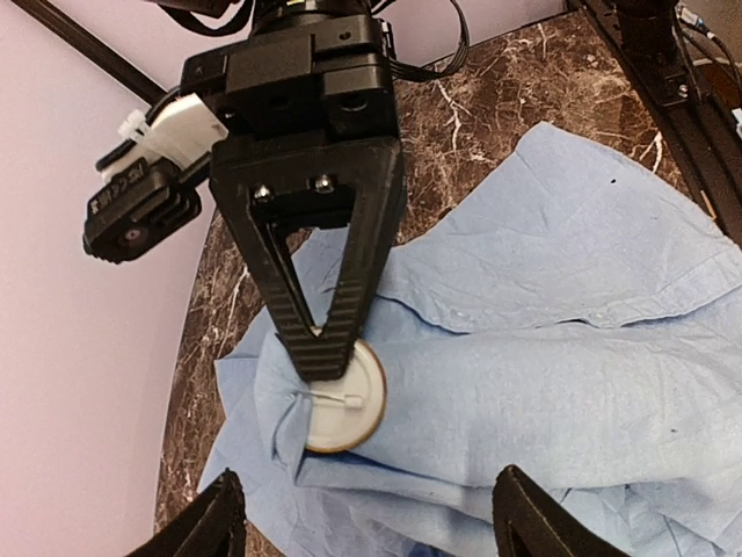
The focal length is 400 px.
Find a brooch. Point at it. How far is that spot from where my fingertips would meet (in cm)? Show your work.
Where the fingertips would meet: pixel (370, 491), depth: about 9.2 cm
Brooch: pixel (347, 404), depth: about 12.4 cm
Ahead = object depth - fingertip depth = 12.4 - 9.2 = 3.2 cm
Right of the fingertips: about -0.7 cm
Down from the fingertips: about -1.4 cm
Straight-line distance = sqrt(ahead^2 + right^2 + down^2) = sqrt(3.2^2 + (-0.7)^2 + (-1.4)^2) = 3.6 cm
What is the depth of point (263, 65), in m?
0.099
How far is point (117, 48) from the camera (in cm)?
57.8
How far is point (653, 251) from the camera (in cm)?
25.4
